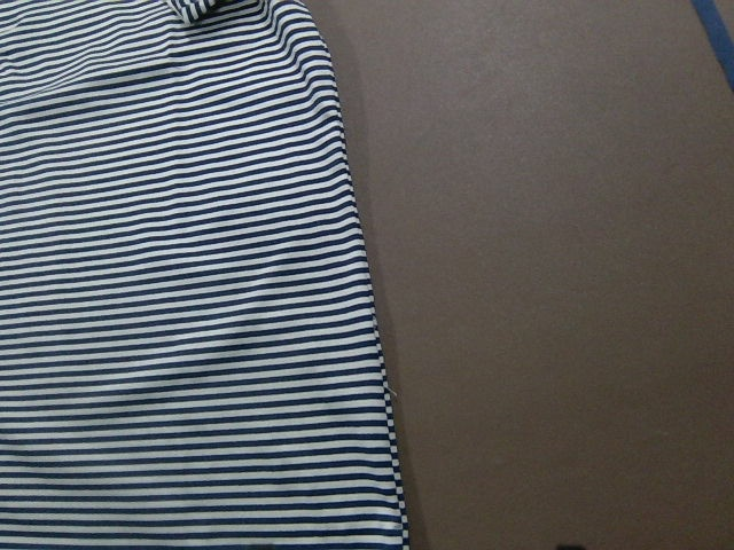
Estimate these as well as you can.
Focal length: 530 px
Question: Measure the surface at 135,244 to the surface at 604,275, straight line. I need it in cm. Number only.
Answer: 25.9

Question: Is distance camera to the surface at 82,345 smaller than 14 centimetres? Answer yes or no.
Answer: No

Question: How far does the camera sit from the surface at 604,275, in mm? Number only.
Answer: 256

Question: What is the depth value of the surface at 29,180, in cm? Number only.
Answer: 34.0

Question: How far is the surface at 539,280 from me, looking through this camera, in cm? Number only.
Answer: 26.3

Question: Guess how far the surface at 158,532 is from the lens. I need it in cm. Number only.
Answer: 27.4

